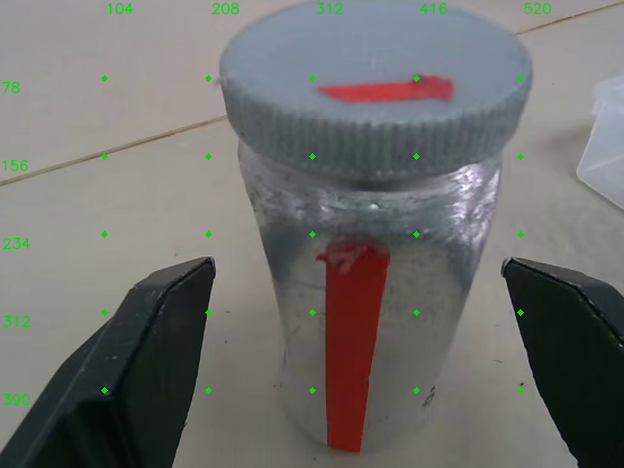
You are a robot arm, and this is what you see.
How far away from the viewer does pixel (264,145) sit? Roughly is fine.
Roughly 6 centimeters
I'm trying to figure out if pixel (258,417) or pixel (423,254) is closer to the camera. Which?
Pixel (423,254)
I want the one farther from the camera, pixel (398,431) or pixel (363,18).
Pixel (398,431)
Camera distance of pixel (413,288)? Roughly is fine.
Roughly 8 centimeters
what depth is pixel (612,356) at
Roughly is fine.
Roughly 7 centimeters
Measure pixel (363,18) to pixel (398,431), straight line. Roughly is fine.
Roughly 10 centimeters
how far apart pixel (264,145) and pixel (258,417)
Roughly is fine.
Roughly 9 centimeters
